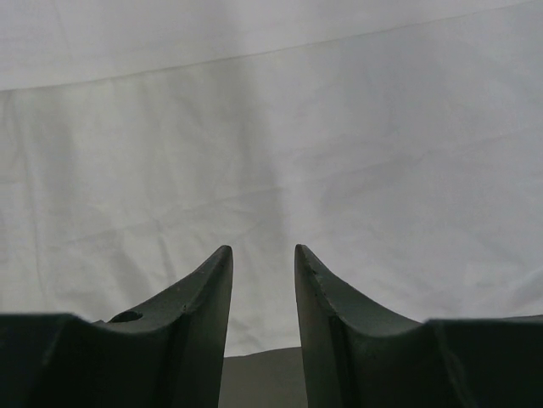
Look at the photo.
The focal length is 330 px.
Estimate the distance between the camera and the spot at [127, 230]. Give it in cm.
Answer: 22.6
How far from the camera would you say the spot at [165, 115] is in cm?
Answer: 21.0
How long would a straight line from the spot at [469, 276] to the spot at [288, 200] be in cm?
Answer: 12.4
